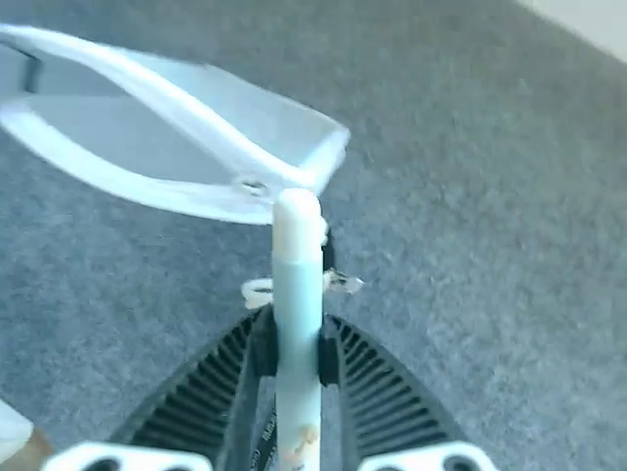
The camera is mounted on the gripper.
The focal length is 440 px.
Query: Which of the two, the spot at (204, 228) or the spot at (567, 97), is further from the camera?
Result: the spot at (567, 97)
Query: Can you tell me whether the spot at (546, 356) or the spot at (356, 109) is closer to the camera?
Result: the spot at (546, 356)
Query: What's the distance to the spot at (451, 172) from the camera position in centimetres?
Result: ~34.1 cm
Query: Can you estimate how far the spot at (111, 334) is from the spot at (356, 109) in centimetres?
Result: ~24.4 cm
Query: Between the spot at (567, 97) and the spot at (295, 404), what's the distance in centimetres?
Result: ~36.4 cm
